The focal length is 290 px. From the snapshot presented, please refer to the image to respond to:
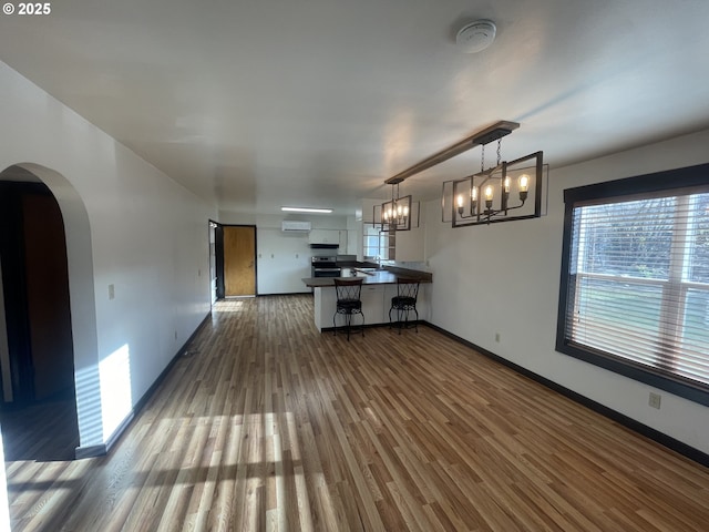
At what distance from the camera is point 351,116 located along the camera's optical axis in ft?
6.44

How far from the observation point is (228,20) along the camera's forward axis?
3.65 feet

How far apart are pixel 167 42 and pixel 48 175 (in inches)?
49.5

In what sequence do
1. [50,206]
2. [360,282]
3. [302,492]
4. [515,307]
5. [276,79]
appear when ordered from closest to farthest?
[276,79] < [302,492] < [50,206] < [515,307] < [360,282]

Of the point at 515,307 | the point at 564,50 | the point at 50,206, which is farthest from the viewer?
the point at 515,307

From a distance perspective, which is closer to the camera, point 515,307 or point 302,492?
point 302,492

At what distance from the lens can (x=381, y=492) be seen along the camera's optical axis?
6.03ft

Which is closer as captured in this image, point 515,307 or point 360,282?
point 515,307

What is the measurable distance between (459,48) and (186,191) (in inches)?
175

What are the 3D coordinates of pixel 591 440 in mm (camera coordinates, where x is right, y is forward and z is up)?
(1922, 2379, -1418)

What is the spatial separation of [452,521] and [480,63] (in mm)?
2400

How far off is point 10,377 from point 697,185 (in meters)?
5.86

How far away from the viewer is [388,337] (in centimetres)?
491

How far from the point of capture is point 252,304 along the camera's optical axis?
294 inches

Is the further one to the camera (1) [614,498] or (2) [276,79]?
(1) [614,498]

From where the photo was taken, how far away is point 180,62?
1374 millimetres

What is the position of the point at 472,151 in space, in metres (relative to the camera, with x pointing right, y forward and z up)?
(1.07, 2.65, 1.04)

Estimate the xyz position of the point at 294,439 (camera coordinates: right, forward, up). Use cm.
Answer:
(-48, 233, -138)

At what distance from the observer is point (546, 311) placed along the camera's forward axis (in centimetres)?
330

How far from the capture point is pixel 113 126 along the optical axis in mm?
2139

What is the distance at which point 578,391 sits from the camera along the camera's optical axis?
9.74 feet

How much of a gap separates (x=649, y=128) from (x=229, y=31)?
2.75 metres

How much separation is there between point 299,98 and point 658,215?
2951 millimetres
